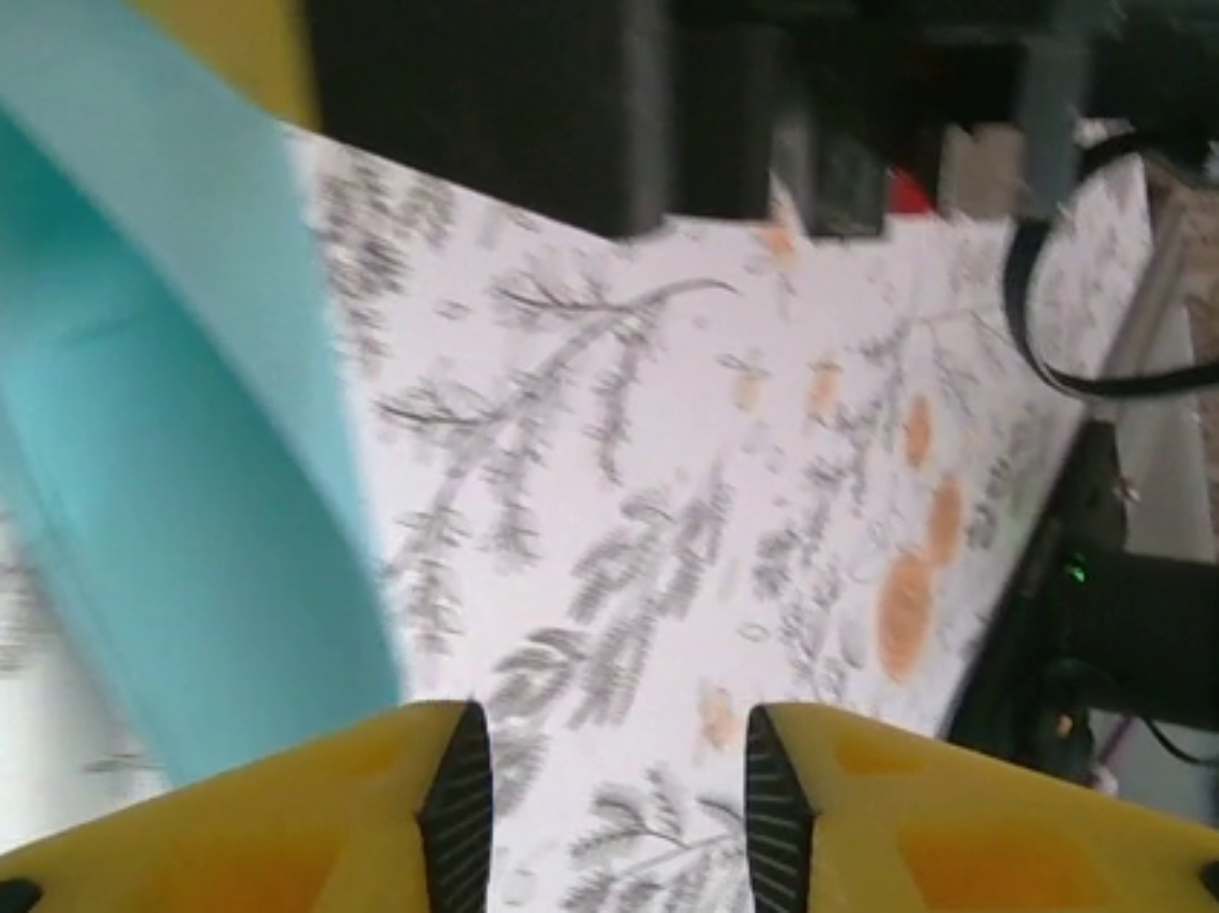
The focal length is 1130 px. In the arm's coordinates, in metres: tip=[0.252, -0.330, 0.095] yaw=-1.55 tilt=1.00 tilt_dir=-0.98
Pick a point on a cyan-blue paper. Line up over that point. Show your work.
Cyan-blue paper: pixel (110, 197)
Where the gripper would land: (117, 624)
Offset right in the picture ~ -0.002 m
Offset up in the picture ~ 0.054 m
Picture right, in the arm's axes = (cos(yaw), sin(yaw)) = (cos(-1.55), sin(-1.55)) = (0.021, -1.000)
Picture up, in the arm's axes = (-sin(yaw), cos(yaw)) = (1.000, 0.021)
Move = offset right * picture right + offset up * picture up = -0.002 * (0.021, -1.000) + 0.054 * (1.000, 0.021) = (0.054, 0.003) m
New position = tip + move = (0.252, -0.330) + (0.054, 0.003) = (0.306, -0.327) m
Length of the move = sqrt(0.054**2 + 0.003**2) = 0.054 m
Lined up to begin with (within 0.02 m)? 0.054 >= 0.02, so no
